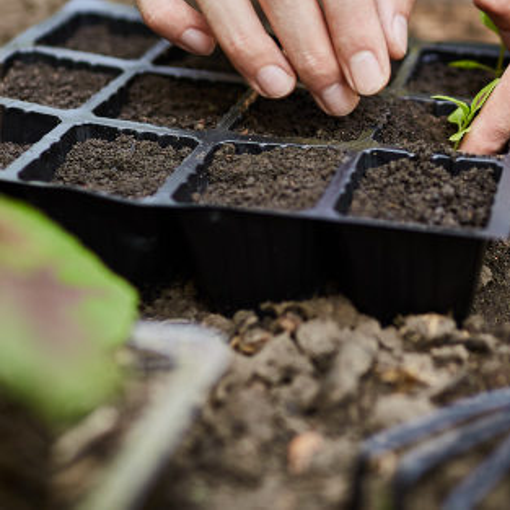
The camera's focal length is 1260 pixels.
| the green seedling located at 466,111 camera range | 0.421 m. |
